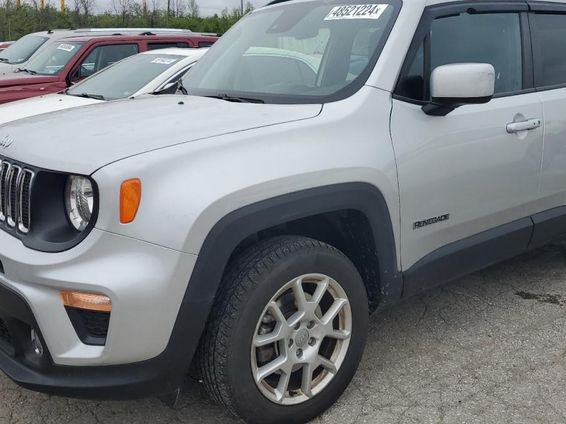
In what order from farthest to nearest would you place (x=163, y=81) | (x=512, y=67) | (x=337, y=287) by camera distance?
(x=163, y=81)
(x=512, y=67)
(x=337, y=287)

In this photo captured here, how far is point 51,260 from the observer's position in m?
2.30

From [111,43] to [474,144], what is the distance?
6.43m

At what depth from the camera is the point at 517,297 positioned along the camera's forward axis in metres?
4.12

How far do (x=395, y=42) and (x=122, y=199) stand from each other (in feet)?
4.99

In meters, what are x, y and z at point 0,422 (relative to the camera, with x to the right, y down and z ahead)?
(-1.20, 0.89, 2.90)

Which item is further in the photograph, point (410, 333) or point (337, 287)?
point (410, 333)

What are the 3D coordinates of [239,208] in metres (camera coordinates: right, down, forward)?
(-0.16, -0.01, 2.39)

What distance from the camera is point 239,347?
8.07 feet

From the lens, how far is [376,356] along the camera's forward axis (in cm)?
338

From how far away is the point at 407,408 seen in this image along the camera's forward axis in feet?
9.56

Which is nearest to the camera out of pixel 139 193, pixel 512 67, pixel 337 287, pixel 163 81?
pixel 139 193

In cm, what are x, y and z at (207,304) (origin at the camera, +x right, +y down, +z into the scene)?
(-27, 33, 238)

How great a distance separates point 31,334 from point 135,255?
552mm

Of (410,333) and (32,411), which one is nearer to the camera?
(32,411)

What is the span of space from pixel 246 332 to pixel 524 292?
2.41 meters

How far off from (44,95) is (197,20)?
149 feet

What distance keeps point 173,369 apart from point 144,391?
0.12 m

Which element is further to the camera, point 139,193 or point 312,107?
point 312,107

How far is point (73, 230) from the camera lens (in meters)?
2.40

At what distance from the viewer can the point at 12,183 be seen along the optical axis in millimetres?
2615

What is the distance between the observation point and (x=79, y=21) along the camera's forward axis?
4437 cm

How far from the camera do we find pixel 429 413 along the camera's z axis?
9.42ft
